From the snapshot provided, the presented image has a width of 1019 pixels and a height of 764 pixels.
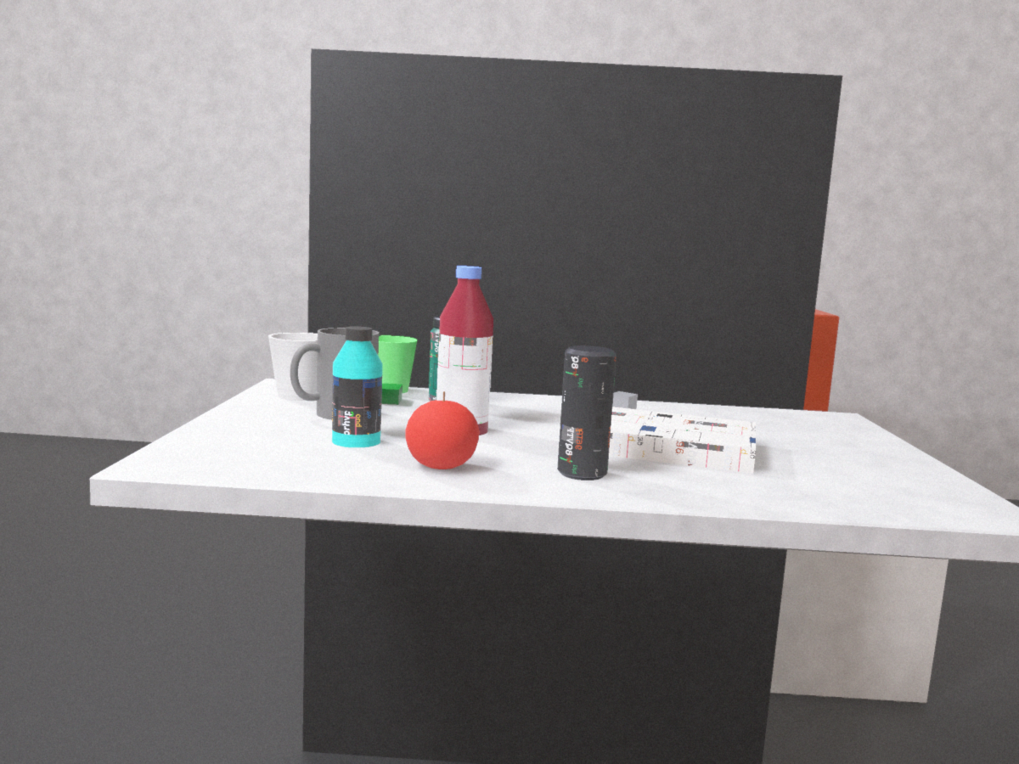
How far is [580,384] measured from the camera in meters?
0.868

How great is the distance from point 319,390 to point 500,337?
564 mm

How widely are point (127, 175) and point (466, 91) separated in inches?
111.37

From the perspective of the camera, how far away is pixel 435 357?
119.1 cm

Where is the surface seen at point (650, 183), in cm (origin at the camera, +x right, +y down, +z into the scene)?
(25.3, -35.6, 154.8)

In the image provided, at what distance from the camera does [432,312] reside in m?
1.602

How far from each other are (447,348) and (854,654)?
1.543 m

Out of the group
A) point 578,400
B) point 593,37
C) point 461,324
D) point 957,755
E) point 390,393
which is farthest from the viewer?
point 593,37

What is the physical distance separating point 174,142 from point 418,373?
272.4 cm

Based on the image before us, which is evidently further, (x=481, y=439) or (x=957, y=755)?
(x=957, y=755)

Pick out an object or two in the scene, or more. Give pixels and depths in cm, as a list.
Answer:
- block [391, 393]: 119.9 cm
- cup [284, 361]: 117.6 cm

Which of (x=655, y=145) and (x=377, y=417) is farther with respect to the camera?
(x=655, y=145)

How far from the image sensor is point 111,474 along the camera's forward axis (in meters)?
0.822

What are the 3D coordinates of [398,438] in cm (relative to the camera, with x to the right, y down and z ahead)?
(-13.1, 6.7, 101.8)

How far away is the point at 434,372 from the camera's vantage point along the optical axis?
1.195 meters

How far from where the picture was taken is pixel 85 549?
273.9cm

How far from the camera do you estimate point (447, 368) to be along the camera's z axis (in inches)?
40.73

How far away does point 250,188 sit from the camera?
379.9 cm
